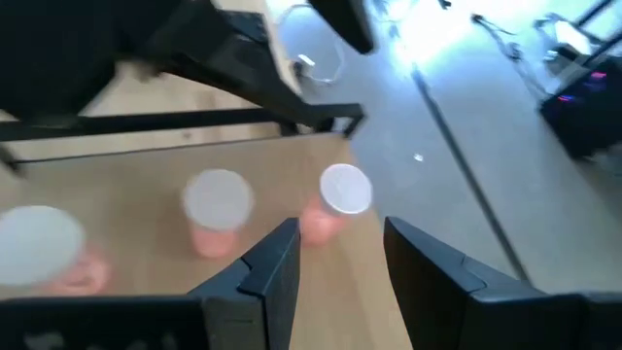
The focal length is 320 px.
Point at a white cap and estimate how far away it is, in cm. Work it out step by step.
Location: (42, 233)
Opposite edges: (42, 206), (42, 281)
Span in the image = 281 - 206 = 75 px
Actual span ≈ 2.5 cm
Distance from the camera = focal length · actual span / span in the image = 320 · 2.5 / 75 = 10.7 cm
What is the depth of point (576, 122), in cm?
206.0
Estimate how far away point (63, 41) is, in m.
0.09
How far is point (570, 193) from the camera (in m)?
1.94
